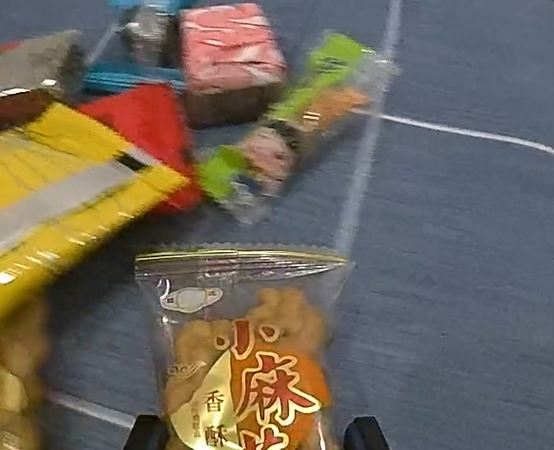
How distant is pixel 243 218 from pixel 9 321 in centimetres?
7.6

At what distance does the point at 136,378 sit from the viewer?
5.39 inches

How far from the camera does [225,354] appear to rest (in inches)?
4.50

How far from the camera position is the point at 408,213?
0.540ft

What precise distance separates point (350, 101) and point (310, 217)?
0.041 metres

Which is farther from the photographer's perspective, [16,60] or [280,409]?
[16,60]

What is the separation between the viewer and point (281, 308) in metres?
0.123

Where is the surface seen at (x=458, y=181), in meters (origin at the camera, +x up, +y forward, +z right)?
(0.016, 0.171, 0.061)

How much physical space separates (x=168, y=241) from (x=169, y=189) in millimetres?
26

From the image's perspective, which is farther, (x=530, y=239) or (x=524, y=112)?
(x=524, y=112)

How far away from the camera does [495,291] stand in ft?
0.486

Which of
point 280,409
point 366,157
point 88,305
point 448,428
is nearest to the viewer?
point 280,409

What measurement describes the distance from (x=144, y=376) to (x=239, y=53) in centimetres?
11.1

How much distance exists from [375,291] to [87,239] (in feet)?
0.264

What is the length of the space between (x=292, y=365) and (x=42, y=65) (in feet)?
0.471

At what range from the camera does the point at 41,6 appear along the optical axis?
25.3 cm

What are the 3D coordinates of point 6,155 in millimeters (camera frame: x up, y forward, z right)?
(23, 143, -80)

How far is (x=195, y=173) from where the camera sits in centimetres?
16.3

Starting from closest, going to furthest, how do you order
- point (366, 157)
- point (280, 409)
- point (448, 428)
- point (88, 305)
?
point (280, 409), point (448, 428), point (88, 305), point (366, 157)

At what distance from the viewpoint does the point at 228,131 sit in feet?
0.610

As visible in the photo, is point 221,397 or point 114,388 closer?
point 221,397

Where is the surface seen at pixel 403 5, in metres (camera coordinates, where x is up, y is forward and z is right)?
(0.105, 0.231, 0.059)

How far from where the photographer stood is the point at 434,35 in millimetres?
218
